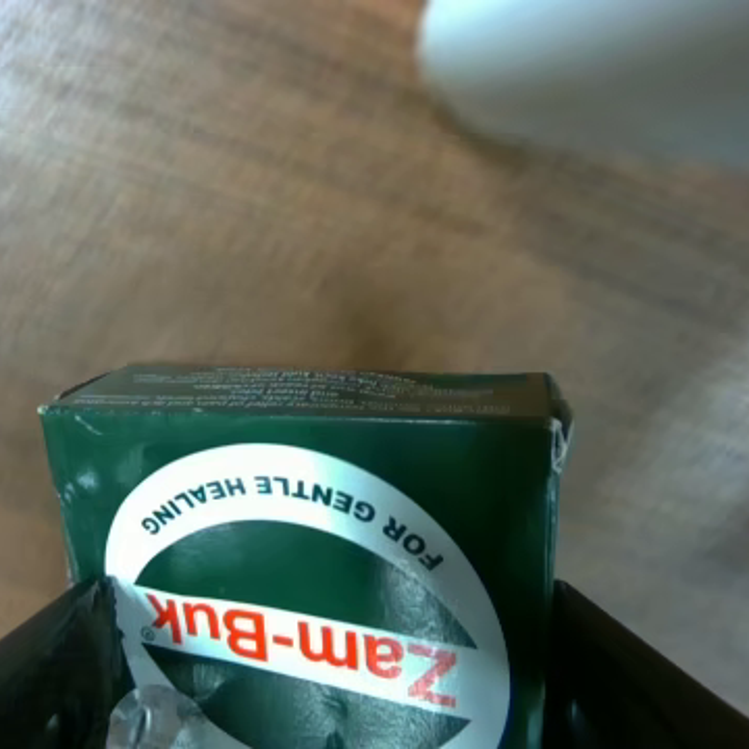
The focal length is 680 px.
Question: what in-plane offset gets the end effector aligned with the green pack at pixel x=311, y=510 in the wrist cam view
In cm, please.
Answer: left by 0.1, up by 2.3

